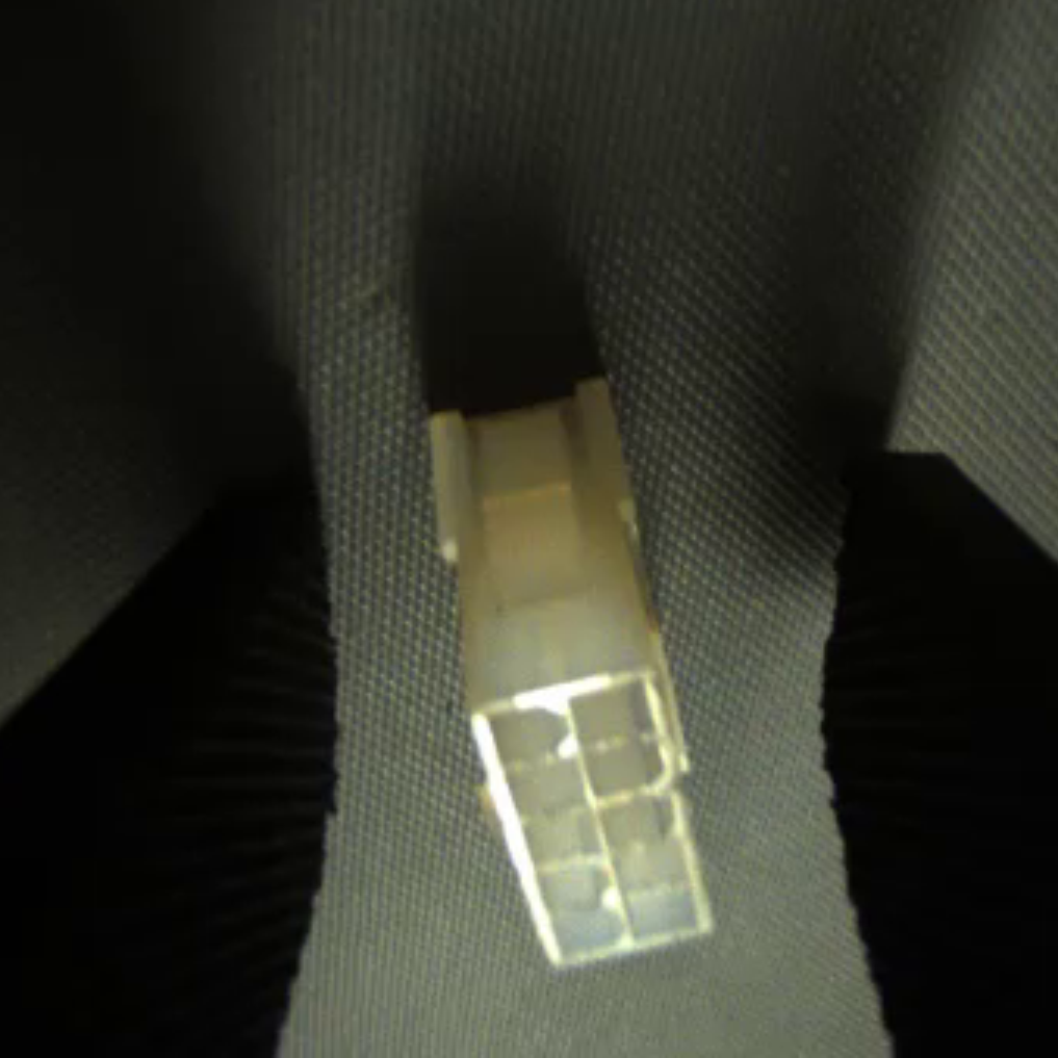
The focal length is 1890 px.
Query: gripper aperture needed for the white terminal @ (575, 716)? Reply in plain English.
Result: It measures about 1.2cm.
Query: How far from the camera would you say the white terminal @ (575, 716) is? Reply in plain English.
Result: Approximately 11.5cm.
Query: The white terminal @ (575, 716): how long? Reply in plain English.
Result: It measures roughly 3.6cm.
